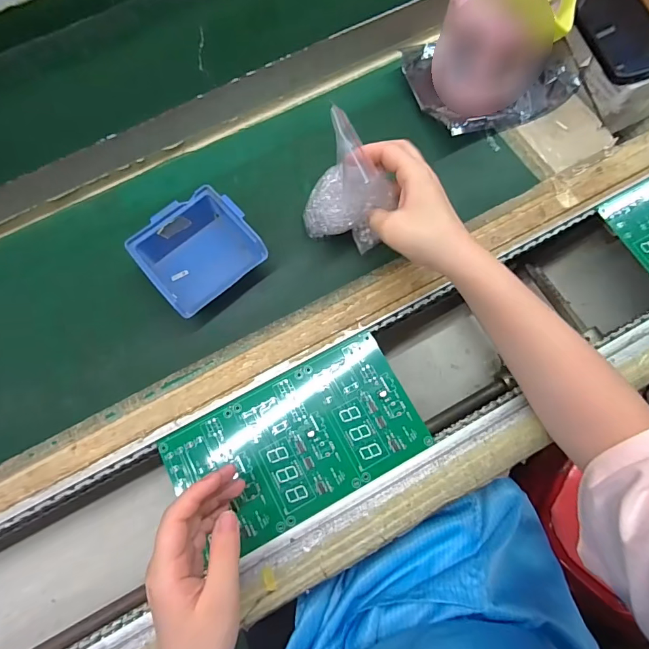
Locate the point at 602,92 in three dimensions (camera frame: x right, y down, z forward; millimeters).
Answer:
(312, -261, 465)

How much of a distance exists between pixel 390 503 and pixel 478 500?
19.3cm

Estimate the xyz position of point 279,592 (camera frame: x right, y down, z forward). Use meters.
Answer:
(-0.038, 0.224, 0.346)

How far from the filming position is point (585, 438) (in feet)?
1.097

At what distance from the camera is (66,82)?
161.1cm

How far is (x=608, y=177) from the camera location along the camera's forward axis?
1.458 feet

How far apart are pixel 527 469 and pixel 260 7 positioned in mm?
1861

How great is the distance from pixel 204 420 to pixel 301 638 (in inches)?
10.21

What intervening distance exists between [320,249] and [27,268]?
0.325 meters

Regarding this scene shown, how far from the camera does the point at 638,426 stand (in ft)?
1.037

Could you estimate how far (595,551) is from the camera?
0.335 metres

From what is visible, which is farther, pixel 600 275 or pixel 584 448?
pixel 600 275

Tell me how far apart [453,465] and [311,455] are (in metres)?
0.128

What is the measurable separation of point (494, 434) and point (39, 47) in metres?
1.985

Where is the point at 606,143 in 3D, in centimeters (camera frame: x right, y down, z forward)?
(30.9, -19.8, 45.3)

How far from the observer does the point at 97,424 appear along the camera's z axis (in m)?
0.387

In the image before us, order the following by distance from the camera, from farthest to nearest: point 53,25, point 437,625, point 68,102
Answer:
point 68,102, point 53,25, point 437,625

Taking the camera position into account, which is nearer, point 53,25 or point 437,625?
point 437,625

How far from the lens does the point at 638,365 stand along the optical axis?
0.387m

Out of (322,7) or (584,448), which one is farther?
(322,7)

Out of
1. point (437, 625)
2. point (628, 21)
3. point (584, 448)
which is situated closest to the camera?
point (584, 448)

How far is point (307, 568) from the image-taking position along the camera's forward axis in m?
0.349

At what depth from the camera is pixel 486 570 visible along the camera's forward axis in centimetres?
42.4
